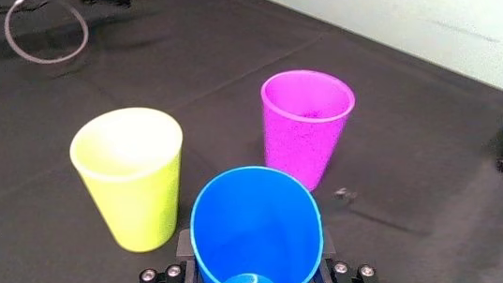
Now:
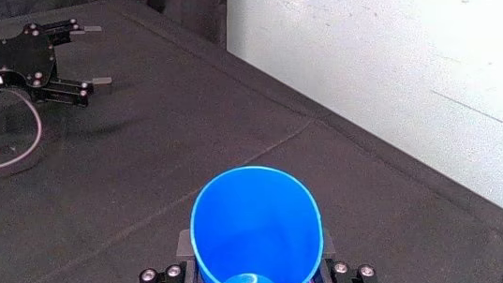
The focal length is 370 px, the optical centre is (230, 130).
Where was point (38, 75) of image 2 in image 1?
out of view
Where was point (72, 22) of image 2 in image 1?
out of view
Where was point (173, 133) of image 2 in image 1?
[199, 45]
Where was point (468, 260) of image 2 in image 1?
[466, 121]
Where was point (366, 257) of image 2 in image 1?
[379, 120]
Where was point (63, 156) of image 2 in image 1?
[103, 62]
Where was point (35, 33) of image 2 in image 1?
out of view
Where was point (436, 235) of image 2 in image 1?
[438, 106]
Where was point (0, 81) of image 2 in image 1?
out of view
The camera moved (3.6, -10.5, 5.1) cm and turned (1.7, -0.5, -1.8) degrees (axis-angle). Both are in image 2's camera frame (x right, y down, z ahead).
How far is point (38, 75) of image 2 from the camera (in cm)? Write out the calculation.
Same point in image 1: out of view, so can't triangulate
Depth by eye ≈ 34.9 cm
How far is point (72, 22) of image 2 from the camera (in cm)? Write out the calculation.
Same point in image 1: out of view, so can't triangulate
Depth by eye ≈ 40.4 cm
